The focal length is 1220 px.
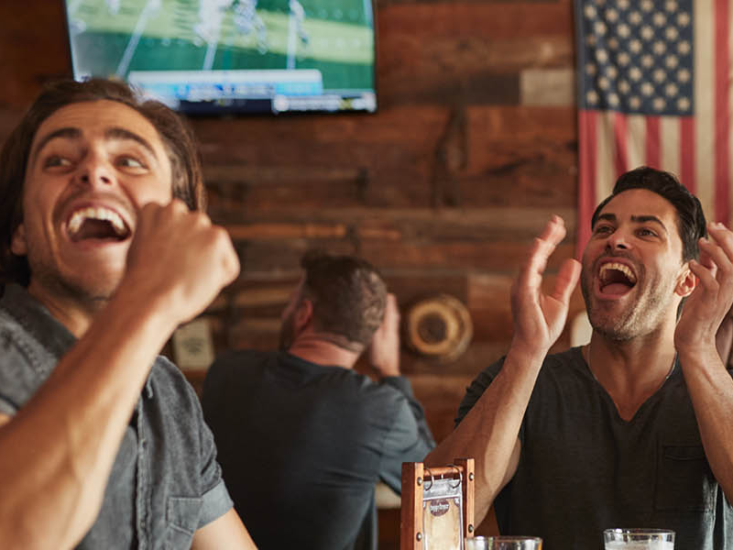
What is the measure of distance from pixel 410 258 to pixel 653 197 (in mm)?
2554

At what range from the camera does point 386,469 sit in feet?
10.5

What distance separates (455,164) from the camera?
4.80 m

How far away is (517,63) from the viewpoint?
4.77 metres

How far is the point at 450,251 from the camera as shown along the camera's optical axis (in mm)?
4788

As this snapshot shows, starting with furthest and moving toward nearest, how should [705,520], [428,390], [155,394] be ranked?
[428,390], [705,520], [155,394]

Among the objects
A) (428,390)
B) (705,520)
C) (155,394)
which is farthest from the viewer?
(428,390)

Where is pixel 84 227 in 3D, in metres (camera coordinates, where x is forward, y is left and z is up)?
(1.54, 0.33, 0.06)

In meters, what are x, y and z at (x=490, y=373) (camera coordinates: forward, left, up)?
(2.27, -0.23, -0.18)

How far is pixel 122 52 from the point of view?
16.0 feet

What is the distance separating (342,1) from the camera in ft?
15.4

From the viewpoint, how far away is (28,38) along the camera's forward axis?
17.0ft

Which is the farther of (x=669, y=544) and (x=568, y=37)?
(x=568, y=37)

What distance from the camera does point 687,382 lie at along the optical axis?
197 cm

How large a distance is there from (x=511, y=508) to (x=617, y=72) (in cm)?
289

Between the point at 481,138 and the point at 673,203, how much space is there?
8.28ft

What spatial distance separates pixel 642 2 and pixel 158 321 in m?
3.81

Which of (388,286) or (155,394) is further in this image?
(388,286)

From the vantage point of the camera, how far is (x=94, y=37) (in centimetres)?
489

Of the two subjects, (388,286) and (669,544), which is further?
(388,286)

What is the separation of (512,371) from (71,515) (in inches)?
40.3

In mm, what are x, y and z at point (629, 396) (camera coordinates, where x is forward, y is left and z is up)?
(2189, -476, -222)

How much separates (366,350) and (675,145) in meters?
1.45
